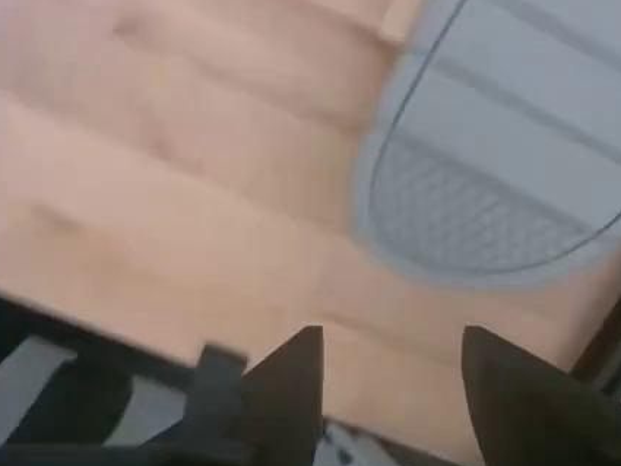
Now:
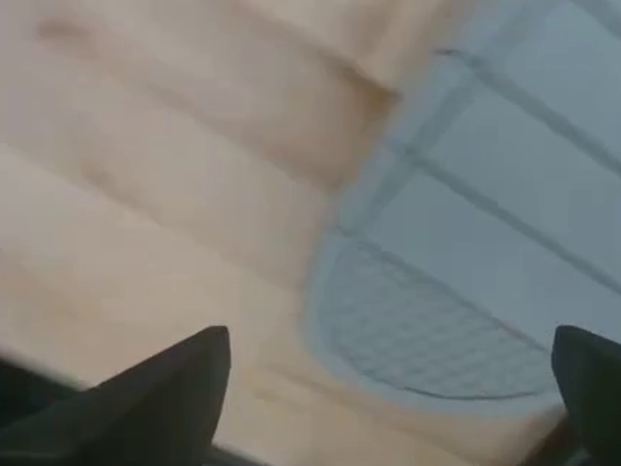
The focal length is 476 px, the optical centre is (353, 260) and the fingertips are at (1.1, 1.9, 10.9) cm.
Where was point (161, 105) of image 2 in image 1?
[213, 81]
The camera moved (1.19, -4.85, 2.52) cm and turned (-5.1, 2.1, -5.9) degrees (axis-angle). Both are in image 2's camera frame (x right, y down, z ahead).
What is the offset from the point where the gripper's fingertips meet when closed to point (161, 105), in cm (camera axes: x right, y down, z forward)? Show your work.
Match in image 1: (213, 81)
Lens distortion: small
Corrected for the turn = (213, 81) rotated by (5.1, -2.1, 5.9) degrees = (210, 13)
Disparity in y = 13 - 105 = -92 px
Pixels from centre = 13 - 260 = -247 px
Depth = (focal length × move down - pixels from centre × move ahead) / disparity = (476 × (-4.85) - (-247) × 2.52) / (-92) = (-2308.6 - (-622.44)) / (-92) = -1686.16 / (-92) = 18.3 cm
Right of the camera = (x - centre x) × depth / focal length = (161 - 353) × 18.3 / 476 = -7.4 cm
Down from the camera = (y - centre y) × depth / focal length = (105 - 260) × 18.3 / 476 = -6.0 cm
Offset = (right, down, depth) - fingertips = (-7.4, -6.0, 18.3) - (1.1, 1.9, 10.9) = (-8.5, -7.9, 7.4) cm
Between the fingers? no
